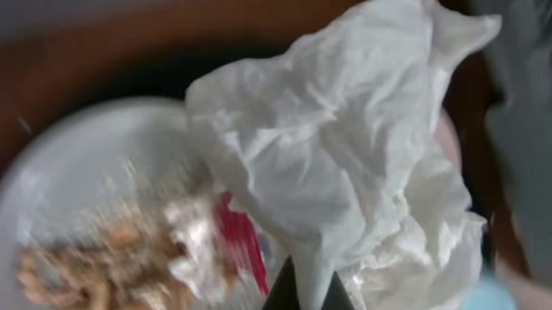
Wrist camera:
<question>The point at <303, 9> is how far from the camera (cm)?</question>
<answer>26.6 cm</answer>
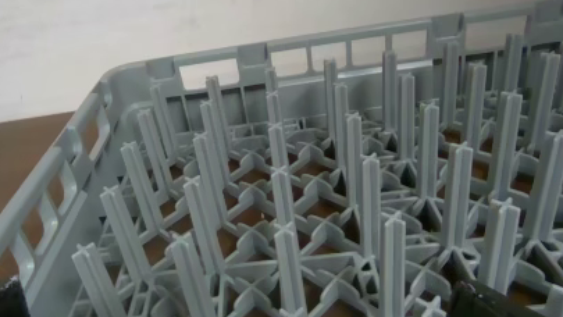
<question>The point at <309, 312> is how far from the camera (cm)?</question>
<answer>29.7 cm</answer>
